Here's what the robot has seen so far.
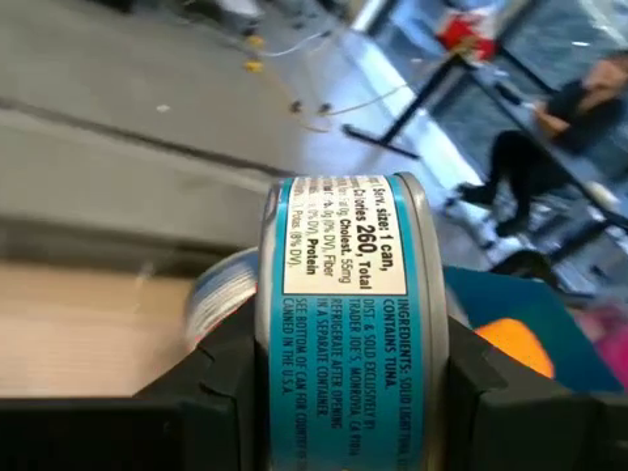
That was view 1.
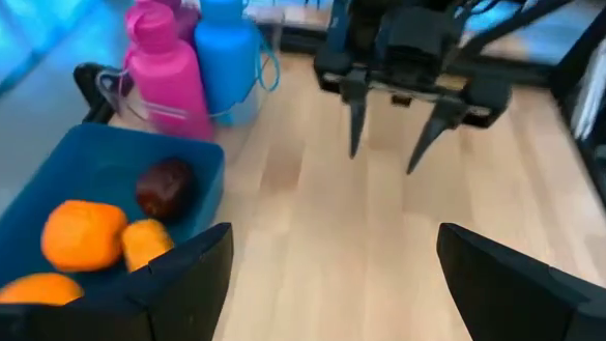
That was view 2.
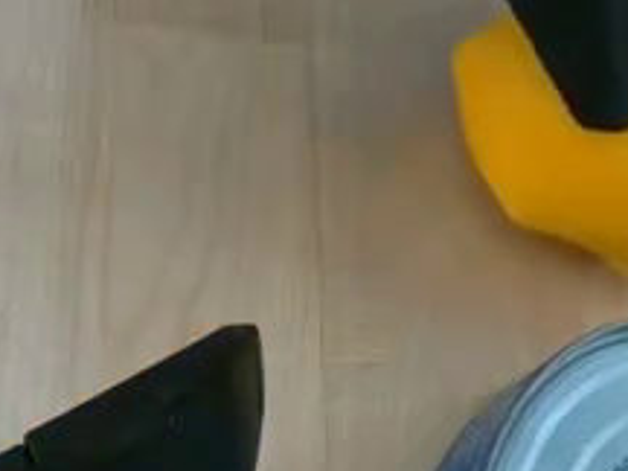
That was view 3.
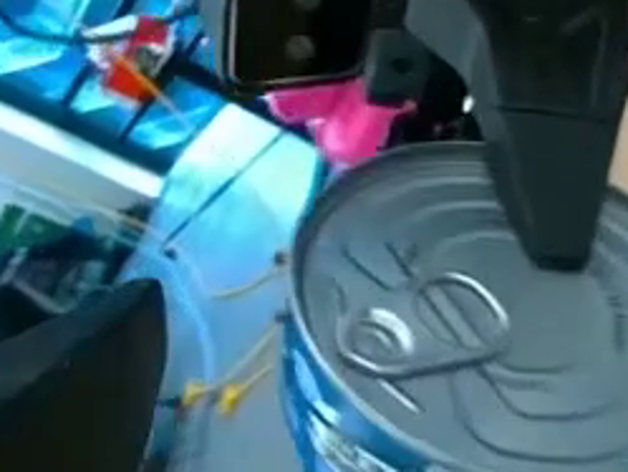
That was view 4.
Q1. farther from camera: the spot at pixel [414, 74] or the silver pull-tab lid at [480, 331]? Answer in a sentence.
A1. The spot at pixel [414, 74] is the farther one.

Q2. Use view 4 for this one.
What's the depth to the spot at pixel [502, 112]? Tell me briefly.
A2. Close to 15.9 cm.

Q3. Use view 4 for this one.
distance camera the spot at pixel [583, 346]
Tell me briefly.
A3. Depth: 14.0 cm.

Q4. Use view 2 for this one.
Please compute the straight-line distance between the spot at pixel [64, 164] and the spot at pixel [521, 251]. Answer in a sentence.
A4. That's roughly 56.8 cm.

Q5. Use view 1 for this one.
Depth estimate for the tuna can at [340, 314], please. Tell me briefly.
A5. Approximately 7.7 cm.

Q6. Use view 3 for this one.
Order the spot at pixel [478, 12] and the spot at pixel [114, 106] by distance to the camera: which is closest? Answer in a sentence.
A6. I'd say the spot at pixel [114, 106].

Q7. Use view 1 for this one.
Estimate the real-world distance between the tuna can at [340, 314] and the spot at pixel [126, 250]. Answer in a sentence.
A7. It's about 20.7 cm.

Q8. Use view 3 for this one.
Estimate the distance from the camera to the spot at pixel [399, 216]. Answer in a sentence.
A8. That's 20.3 cm.

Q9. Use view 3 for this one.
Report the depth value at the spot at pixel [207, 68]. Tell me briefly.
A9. About 20.5 cm.

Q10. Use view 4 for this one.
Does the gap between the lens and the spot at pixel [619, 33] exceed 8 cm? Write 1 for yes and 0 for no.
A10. 1

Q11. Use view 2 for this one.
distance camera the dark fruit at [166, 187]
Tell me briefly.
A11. About 37.0 cm.

